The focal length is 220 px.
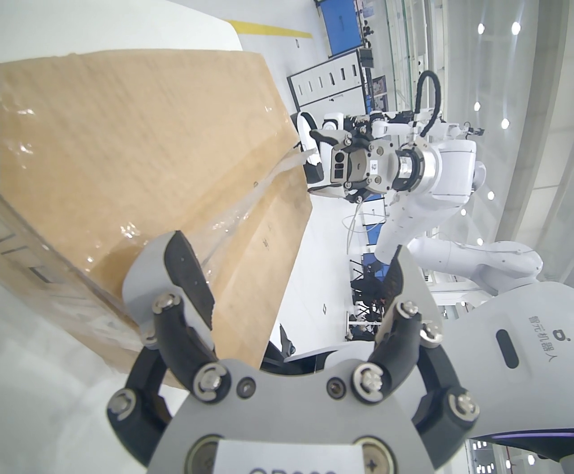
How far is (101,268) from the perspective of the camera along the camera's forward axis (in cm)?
7.7

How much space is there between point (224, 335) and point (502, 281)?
0.631m

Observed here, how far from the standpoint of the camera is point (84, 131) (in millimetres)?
82

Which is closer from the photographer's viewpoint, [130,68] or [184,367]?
[184,367]

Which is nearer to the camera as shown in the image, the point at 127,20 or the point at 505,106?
the point at 127,20

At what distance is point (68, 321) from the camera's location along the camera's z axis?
0.135 m

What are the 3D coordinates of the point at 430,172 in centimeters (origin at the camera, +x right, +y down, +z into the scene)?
(19.4, -9.1, 29.9)

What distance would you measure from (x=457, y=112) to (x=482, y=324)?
688.0cm

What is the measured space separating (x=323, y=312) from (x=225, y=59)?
3.043 meters

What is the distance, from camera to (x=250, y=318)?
0.186 metres

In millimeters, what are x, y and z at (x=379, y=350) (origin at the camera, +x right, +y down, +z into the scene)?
(28, 38, 70)

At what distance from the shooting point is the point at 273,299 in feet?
0.748

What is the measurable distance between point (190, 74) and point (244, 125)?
56 mm

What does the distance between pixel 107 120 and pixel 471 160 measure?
16.51 inches

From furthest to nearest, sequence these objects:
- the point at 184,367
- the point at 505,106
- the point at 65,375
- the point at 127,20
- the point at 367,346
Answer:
the point at 505,106 → the point at 367,346 → the point at 127,20 → the point at 65,375 → the point at 184,367

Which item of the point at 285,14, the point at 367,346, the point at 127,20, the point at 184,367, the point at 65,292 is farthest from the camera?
the point at 285,14

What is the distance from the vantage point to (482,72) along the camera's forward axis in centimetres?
432.9

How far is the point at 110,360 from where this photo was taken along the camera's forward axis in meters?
0.192

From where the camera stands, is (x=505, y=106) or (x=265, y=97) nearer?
(x=265, y=97)

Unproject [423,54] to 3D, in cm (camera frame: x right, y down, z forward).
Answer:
(309.6, -436.2, 480.3)

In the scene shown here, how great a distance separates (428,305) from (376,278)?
5.032 meters

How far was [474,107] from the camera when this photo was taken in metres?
4.928

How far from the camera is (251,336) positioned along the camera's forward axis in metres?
0.184
